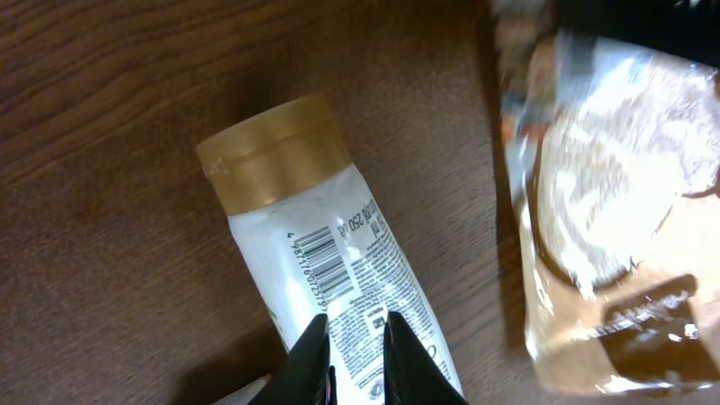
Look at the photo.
| point (x=459, y=366) depth from viewpoint | 19.0 cm |
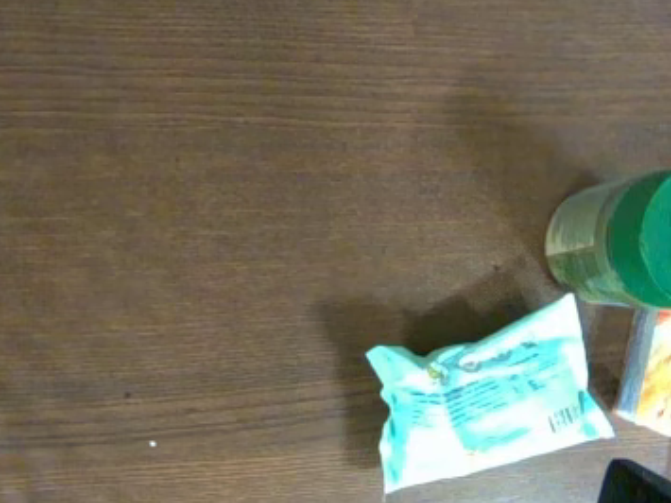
| point (x=31, y=469) depth from viewpoint | 30.3 cm |
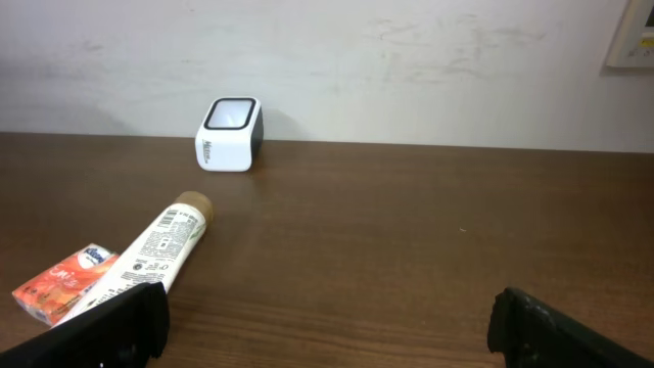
| point (x=552, y=28) depth from viewpoint | 47.6 cm |
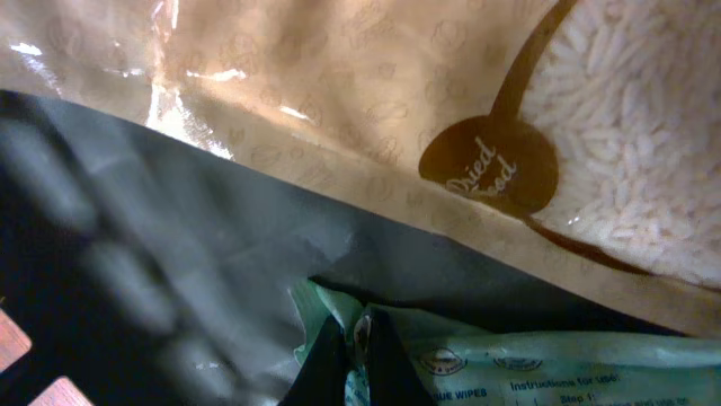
| point (x=101, y=329) depth from viewpoint | 9.8 cm |
